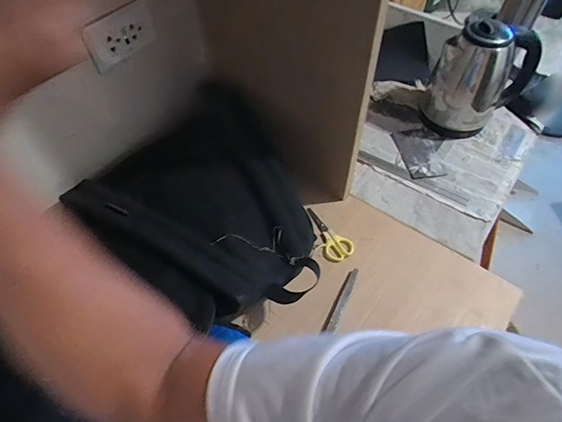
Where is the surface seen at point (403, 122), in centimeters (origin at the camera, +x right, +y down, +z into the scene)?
(28.2, -20.4, 90.9)

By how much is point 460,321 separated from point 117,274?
0.551m

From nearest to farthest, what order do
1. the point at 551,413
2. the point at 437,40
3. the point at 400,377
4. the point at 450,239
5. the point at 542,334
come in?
the point at 551,413
the point at 400,377
the point at 450,239
the point at 437,40
the point at 542,334

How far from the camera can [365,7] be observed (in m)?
0.497

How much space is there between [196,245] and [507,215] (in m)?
1.532

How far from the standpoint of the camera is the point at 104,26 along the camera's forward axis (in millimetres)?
569

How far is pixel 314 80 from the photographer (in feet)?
2.171

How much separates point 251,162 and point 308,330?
29.1 cm

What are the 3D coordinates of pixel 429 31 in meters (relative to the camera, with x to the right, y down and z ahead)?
(0.345, -0.414, 0.914)

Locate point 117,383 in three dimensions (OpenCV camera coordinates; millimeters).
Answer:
(-107, 113, 257)

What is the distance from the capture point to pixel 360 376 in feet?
0.751

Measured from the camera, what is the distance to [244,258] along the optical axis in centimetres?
60.8

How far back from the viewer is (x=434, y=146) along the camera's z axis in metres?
0.867

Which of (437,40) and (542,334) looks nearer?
(437,40)

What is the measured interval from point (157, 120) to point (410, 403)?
2.194ft

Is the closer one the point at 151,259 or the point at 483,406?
the point at 483,406

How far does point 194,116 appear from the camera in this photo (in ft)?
2.523

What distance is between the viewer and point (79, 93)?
2.136ft

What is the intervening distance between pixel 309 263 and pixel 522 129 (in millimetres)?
615

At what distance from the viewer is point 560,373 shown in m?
0.190

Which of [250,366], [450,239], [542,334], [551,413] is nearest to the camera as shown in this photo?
[551,413]
